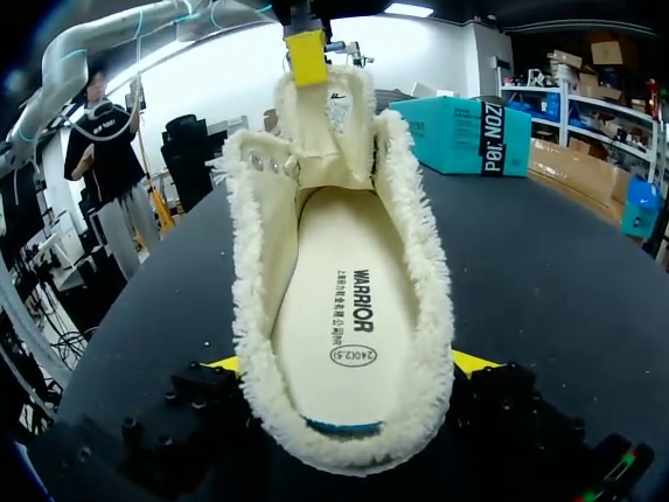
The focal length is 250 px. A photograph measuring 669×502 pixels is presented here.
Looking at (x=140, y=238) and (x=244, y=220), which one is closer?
(x=244, y=220)

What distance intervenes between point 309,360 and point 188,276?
0.174 metres

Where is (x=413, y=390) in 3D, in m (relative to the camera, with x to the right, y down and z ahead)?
(0.022, 0.039, 0.058)

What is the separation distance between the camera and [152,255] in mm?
252

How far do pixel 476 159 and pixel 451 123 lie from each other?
8.8cm

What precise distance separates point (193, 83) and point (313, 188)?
3.678m

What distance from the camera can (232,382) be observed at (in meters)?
0.069

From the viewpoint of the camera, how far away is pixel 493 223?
226mm

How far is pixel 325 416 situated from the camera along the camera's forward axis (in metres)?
0.059

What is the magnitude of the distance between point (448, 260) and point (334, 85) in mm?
154

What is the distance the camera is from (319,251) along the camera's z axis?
0.133 meters

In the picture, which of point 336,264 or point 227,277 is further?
point 227,277

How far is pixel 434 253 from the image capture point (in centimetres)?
8.0

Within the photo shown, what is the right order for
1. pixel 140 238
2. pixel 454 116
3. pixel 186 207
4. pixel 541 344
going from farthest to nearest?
pixel 186 207, pixel 140 238, pixel 454 116, pixel 541 344

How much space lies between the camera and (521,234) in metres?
0.201

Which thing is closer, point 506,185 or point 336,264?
point 336,264

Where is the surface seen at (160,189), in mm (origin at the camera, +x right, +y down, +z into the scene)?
(-2176, -774, 2428)

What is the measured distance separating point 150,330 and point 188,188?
184.0 cm

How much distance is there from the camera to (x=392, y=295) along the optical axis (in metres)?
0.105

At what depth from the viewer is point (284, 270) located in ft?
0.372

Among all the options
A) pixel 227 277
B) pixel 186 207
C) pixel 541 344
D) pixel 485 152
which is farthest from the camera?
pixel 186 207

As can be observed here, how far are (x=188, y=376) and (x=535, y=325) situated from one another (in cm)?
17.7

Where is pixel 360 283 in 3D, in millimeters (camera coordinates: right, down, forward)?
(12, 15, 114)
